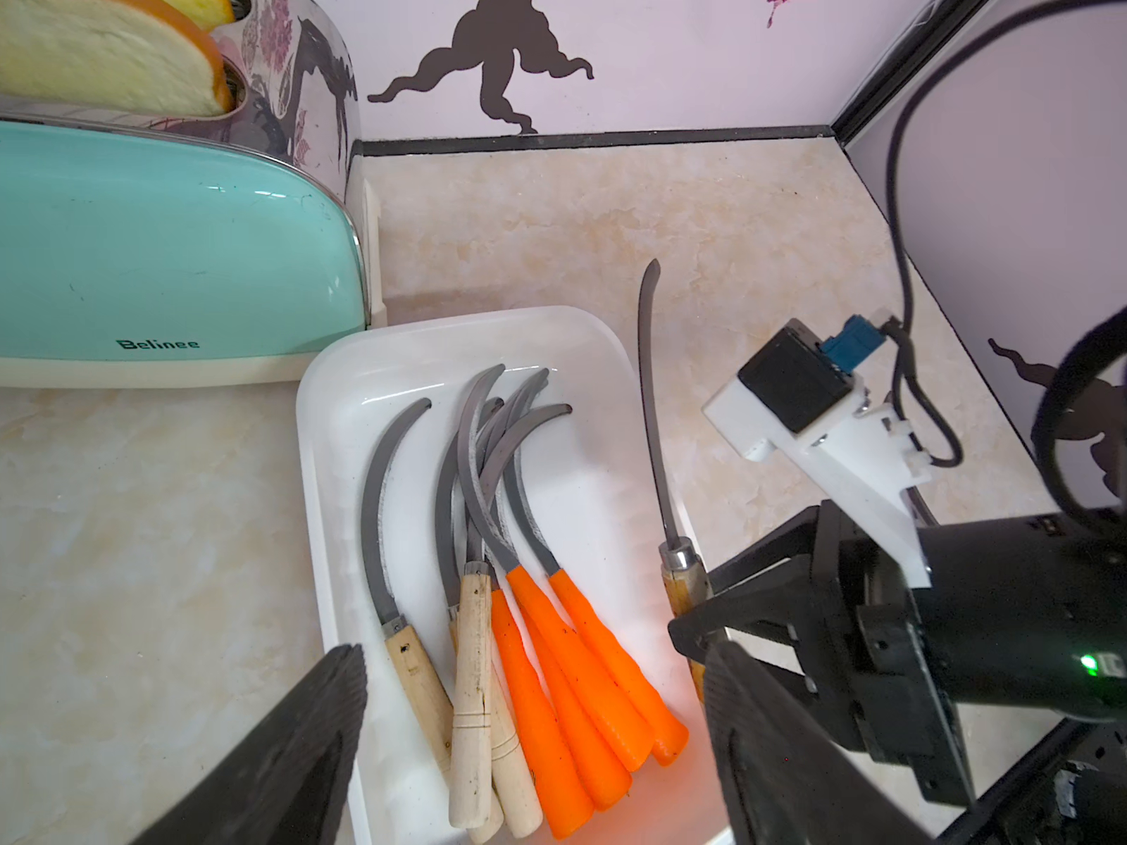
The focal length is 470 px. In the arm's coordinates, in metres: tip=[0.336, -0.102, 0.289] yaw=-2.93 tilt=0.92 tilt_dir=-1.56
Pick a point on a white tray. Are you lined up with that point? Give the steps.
White tray: at (588, 470)
Where the gripper would land if lowered vertically: (434, 642)
Error right in the picture ≈ 0.123 m
Error up in the picture ≈ 0.127 m
Picture right, in the arm's axes = (cos(yaw), sin(yaw)) = (cos(-2.93), sin(-2.93)) = (-0.978, -0.210)
Picture up, in the arm's axes = (-sin(yaw), cos(yaw)) = (0.210, -0.978)
Move = error right × picture right + error up × picture up = 0.123 × (-0.978, -0.210) + 0.127 × (0.210, -0.978) = (-0.094, -0.150) m
Target = tip + move = (0.336, -0.102) + (-0.094, -0.150) = (0.242, -0.252) m
Length of the move = √((-0.094)² + (-0.150)²) = 0.177 m
Lined up (within 0.02 m)? 0.177 ≥ 0.02, so no
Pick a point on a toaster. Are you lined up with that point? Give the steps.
Toaster: at (90, 248)
Where the gripper would land if lowered vertically: (434, 642)
Error right in the picture ≈ -0.186 m
Error up in the picture ≈ 0.164 m
Picture right, in the arm's axes = (cos(yaw), sin(yaw)) = (cos(-2.93), sin(-2.93)) = (-0.978, -0.210)
Picture up, in the arm's axes = (-sin(yaw), cos(yaw)) = (0.210, -0.978)
Move = error right × picture right + error up × picture up = -0.186 × (-0.978, -0.210) + 0.164 × (0.210, -0.978) = (0.216, -0.121) m
Target = tip + move = (0.336, -0.102) + (0.216, -0.121) = (0.552, -0.223) m
Length of the move = √(0.216² + (-0.121)²) = 0.248 m
Lined up (within 0.02 m)? 0.248 ≥ 0.02, so no
